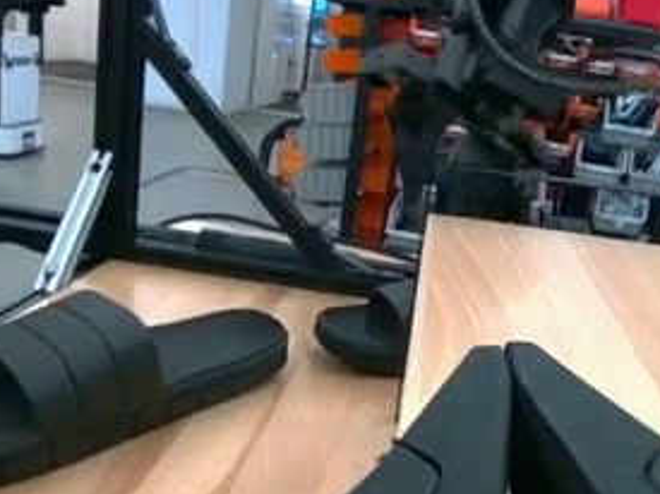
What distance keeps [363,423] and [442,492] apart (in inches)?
18.46

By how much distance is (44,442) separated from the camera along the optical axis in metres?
0.43

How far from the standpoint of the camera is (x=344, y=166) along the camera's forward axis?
2680 millimetres

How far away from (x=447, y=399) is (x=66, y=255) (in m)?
0.69

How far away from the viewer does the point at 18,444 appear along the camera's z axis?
429 mm

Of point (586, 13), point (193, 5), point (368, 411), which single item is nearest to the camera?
point (368, 411)

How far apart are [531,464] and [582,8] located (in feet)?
7.42

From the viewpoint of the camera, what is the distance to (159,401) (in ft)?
1.60

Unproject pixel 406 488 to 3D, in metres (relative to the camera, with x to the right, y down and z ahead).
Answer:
(0.007, 0.020, 0.064)

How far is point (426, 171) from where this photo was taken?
58.6 centimetres

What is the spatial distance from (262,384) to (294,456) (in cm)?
9.4

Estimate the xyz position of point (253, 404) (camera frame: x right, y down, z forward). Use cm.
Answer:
(-5.0, 10.6, 53.4)

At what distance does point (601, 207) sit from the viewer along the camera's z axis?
2.18 m

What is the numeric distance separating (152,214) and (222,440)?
47.0 centimetres

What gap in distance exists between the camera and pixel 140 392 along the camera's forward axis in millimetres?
474

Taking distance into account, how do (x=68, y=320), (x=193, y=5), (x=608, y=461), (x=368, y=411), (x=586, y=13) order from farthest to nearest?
(x=193, y=5) → (x=586, y=13) → (x=368, y=411) → (x=68, y=320) → (x=608, y=461)

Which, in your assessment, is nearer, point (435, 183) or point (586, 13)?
point (435, 183)

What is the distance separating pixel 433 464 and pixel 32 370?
16.20 inches

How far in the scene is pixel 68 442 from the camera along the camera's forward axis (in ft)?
1.46

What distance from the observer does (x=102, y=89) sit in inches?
29.67

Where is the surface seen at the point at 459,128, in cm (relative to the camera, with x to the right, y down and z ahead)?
(10.1, -9.2, 59.0)

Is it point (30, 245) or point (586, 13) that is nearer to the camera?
point (30, 245)

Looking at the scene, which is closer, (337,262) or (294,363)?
(294,363)
